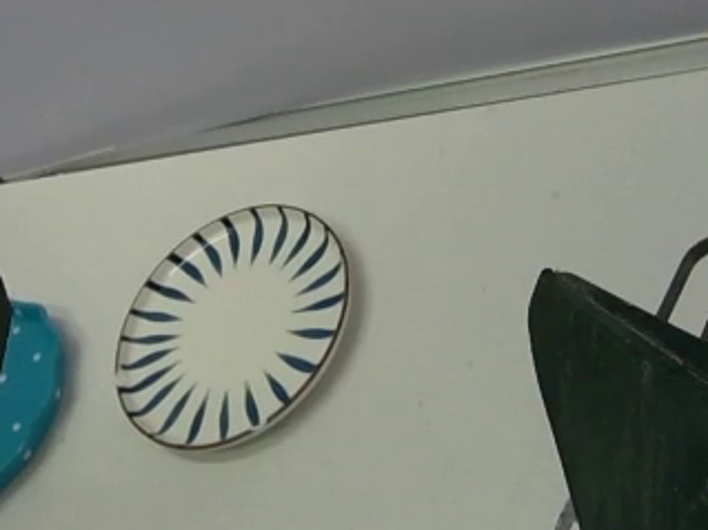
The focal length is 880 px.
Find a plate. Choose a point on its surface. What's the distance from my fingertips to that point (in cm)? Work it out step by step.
Where the fingertips would meet: at (263, 287), depth ≈ 14.9 cm
Plate: at (234, 324), depth ≈ 65.3 cm
Ahead = object depth - fingertip depth = 65.3 - 14.9 = 50.4 cm
Right of the fingertips ≈ -2.1 cm
Down from the fingertips ≈ 9.8 cm
Distance = √(ahead² + right² + down²) = √(50.4² + (-2.1)² + 9.8²) = 51.4 cm
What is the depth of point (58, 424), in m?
0.692
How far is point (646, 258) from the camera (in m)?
0.518
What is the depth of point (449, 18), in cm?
66.6
